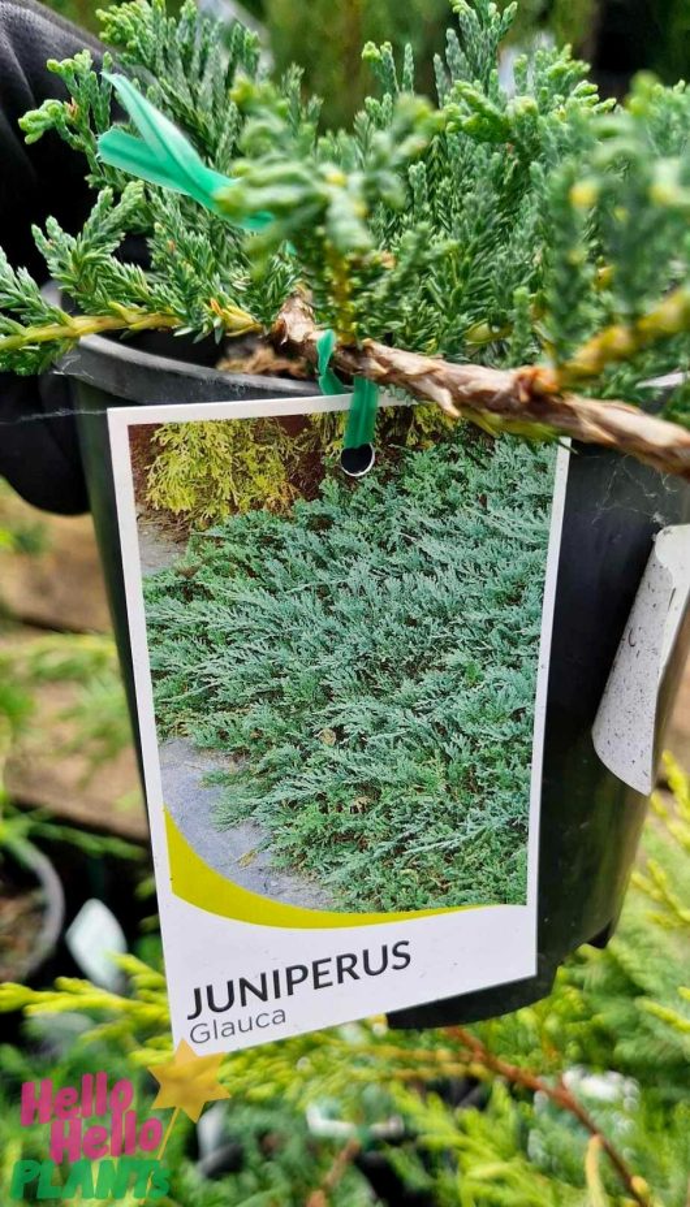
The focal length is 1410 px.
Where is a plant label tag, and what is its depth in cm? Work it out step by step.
Location: (337, 704)
Edges: (327, 402), (343, 1021)
Apparent size = √((343 - 327)² + (1021 - 402)²) = 619 px
Physical size ≈ 12.7 cm
Depth = focal length · physical size / apparent size = 1410 · 12.7 / 619 = 28.9 cm
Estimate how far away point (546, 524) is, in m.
0.283
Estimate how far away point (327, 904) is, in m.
0.308
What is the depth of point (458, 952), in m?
0.320
